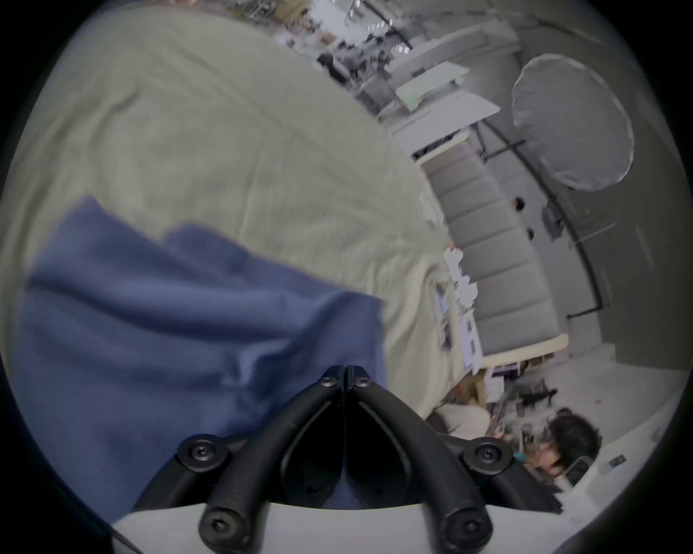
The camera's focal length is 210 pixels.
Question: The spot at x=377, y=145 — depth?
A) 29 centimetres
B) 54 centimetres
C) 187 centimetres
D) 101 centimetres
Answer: B

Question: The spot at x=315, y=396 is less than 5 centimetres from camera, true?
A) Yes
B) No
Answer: B

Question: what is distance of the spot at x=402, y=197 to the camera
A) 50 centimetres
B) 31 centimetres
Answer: A

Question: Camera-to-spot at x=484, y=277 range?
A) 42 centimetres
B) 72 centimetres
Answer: B

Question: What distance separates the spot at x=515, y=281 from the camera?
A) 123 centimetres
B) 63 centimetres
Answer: B

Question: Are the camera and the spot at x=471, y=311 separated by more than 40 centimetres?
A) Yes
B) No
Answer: A

